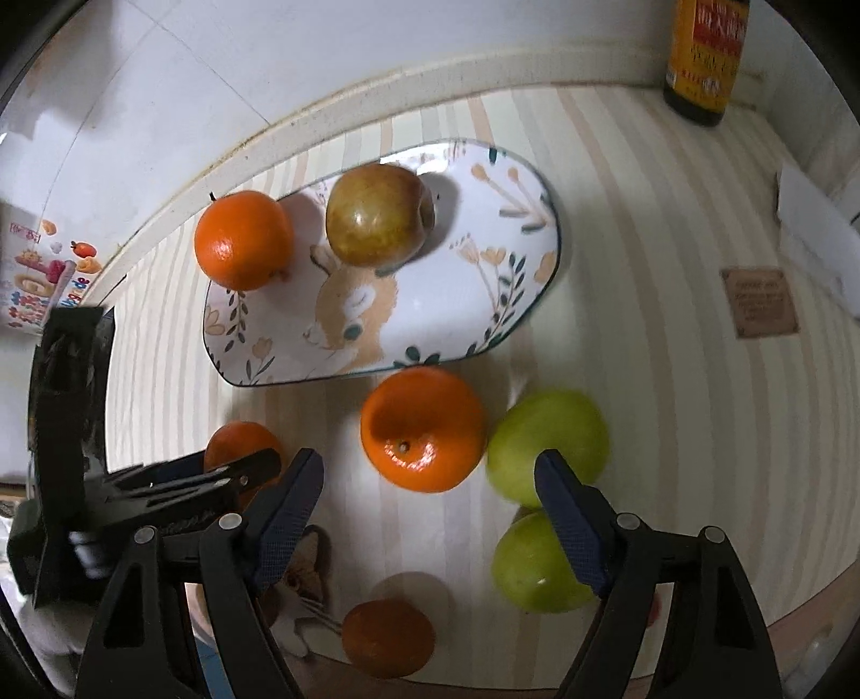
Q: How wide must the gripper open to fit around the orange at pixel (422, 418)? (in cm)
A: 6 cm
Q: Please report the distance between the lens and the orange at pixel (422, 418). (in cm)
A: 15 cm
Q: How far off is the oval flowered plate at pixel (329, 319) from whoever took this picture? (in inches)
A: 9 in
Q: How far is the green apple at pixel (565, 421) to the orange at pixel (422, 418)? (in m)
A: 0.06 m
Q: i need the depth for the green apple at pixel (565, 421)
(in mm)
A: 131 mm
